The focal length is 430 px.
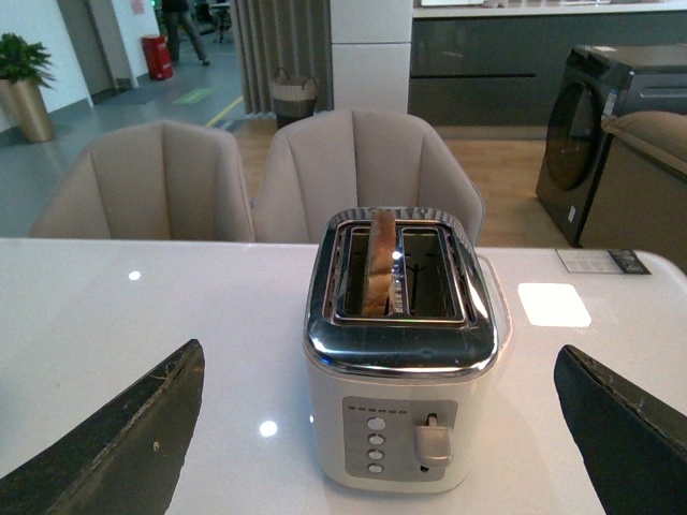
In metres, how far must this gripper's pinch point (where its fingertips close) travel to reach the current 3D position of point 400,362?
0.207

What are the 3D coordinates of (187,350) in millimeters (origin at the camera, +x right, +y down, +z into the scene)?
(-34, 19, 93)

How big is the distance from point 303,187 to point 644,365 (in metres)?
0.675

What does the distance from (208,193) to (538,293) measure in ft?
2.163

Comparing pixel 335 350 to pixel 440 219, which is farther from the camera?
pixel 440 219

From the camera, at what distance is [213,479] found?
42.4 cm

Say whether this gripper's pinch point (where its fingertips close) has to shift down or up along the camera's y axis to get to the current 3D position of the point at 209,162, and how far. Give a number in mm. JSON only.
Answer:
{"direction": "up", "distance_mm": 229}

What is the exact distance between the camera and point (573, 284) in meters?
0.689

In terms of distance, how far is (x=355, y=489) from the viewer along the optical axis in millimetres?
405

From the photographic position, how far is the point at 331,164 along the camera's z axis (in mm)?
937

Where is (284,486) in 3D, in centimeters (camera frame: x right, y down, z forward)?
(-5.7, 21.9, 41.3)

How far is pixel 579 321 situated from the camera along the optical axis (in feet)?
2.021

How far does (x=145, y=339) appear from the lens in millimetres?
602

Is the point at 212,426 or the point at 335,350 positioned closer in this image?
the point at 335,350

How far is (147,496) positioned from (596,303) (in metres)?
0.712

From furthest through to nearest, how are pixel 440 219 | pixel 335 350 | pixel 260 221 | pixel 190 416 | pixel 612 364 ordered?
pixel 260 221, pixel 612 364, pixel 440 219, pixel 335 350, pixel 190 416

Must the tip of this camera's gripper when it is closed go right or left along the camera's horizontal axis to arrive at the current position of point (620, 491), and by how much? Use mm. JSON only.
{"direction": "right", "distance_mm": 45}

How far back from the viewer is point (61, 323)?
2.086ft

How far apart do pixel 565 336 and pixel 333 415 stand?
410 mm

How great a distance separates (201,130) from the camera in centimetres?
90.1

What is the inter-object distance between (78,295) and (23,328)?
90mm

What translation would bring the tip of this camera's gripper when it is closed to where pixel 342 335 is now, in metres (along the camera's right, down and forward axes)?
(-0.008, 0.032, 0.220)

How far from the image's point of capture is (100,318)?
64.4cm

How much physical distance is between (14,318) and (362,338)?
2.017 feet

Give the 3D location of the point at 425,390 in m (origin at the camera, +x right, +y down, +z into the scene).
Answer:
(0.057, 0.090, 0.299)

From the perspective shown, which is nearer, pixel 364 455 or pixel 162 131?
pixel 364 455

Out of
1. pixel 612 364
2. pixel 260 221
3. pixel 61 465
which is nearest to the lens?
pixel 61 465
